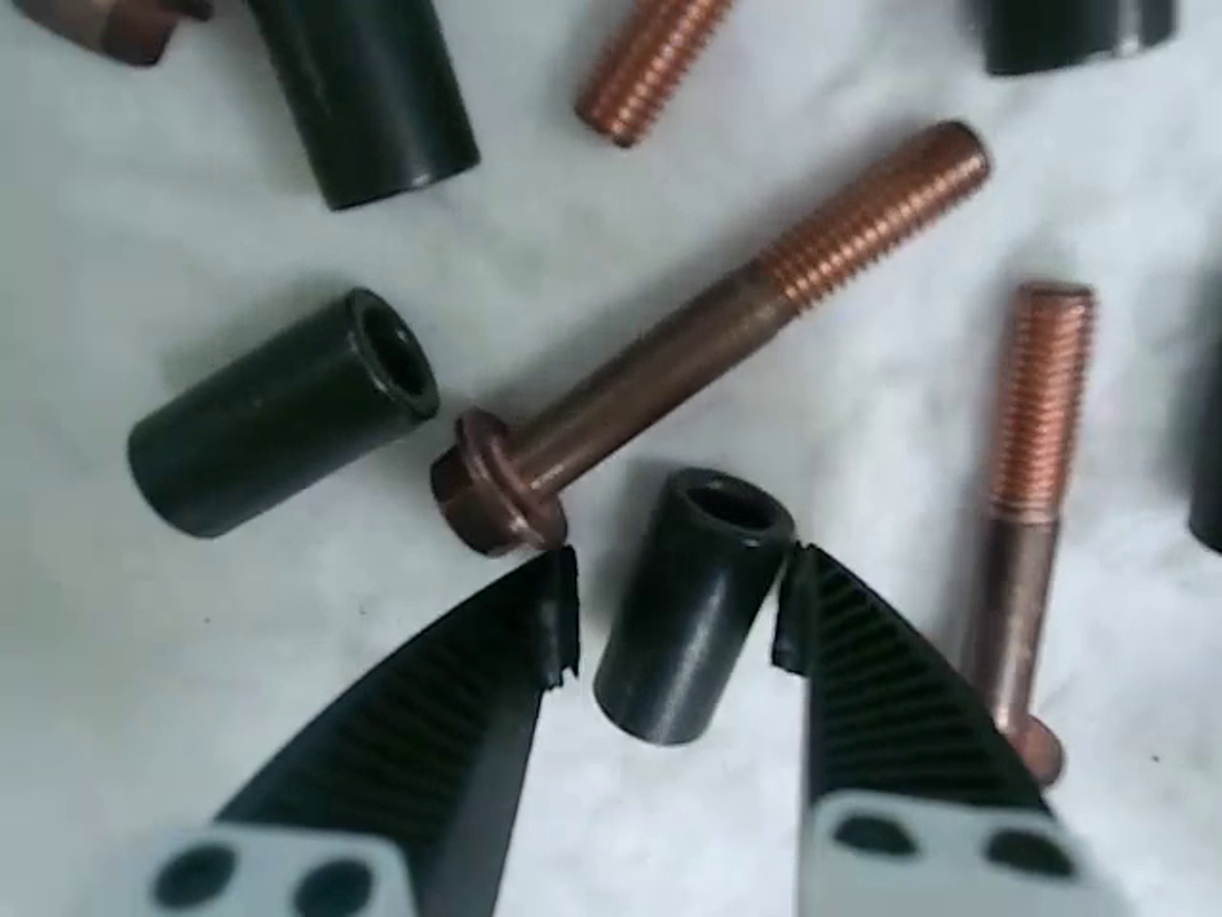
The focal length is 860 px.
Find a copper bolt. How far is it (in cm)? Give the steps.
Position in the image: (718, 335)
Endpoints: (453, 526), (930, 126)
Apparent size = √((930 − 453)² + (526 − 126)²) = 623 px
Real size ≈ 7.1 cm
Distance = focal length × real size / apparent size = 860 × 7.1 / 623 = 9.8 cm
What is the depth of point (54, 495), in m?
0.120
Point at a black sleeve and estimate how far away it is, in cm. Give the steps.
Position in the image: (692, 574)
Endpoints: (642, 741), (742, 480)
Apparent size = √((742 − 642)² + (741 − 480)²) = 280 px
Real size ≈ 3.8 cm
Distance = focal length × real size / apparent size = 860 × 3.8 / 280 = 11.7 cm
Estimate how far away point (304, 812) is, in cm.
8.3
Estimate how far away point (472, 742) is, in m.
0.093
